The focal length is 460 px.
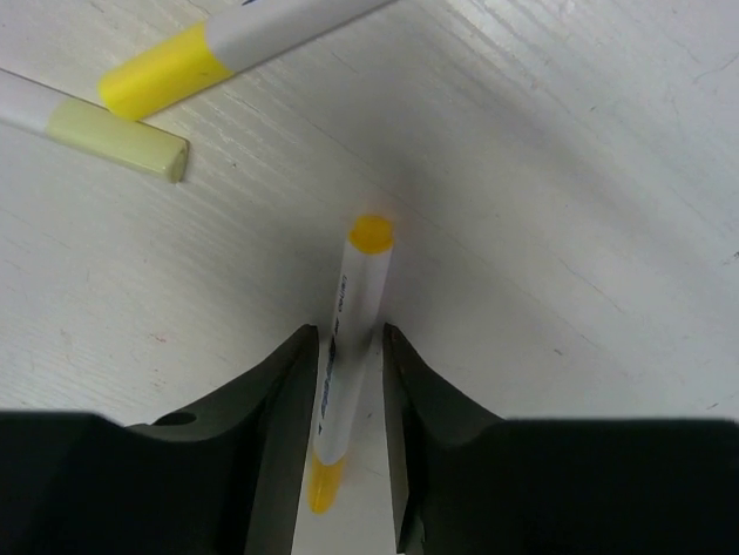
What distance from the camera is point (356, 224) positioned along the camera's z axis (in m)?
0.13

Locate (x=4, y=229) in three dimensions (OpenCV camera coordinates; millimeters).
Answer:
(-108, -14, 135)

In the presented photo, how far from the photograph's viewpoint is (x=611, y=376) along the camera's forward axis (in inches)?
5.99

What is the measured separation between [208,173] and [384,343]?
0.07m

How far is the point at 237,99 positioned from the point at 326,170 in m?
0.03

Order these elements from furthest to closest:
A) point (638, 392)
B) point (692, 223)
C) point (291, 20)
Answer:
point (638, 392), point (692, 223), point (291, 20)

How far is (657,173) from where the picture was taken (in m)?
0.12

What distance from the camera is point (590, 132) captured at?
11.5cm

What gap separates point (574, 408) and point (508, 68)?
4.52 inches

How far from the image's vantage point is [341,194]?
0.12 m

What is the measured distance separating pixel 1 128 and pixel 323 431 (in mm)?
131

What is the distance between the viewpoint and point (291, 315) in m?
0.14

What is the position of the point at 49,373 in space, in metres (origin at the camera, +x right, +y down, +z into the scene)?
(-0.114, 0.034, 0.161)

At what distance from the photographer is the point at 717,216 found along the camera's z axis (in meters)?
0.12

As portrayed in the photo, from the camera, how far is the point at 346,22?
0.11m

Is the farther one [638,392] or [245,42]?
[638,392]

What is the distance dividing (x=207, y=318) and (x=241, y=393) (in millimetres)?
65

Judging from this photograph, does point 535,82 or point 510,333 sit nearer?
point 535,82

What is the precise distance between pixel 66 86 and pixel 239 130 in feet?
0.14

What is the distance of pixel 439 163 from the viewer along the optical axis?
0.12 metres

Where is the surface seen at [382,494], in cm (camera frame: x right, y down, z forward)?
(0.5, 8.9, 18.5)

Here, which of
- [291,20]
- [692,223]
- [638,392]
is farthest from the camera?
[638,392]

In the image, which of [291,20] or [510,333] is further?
[510,333]
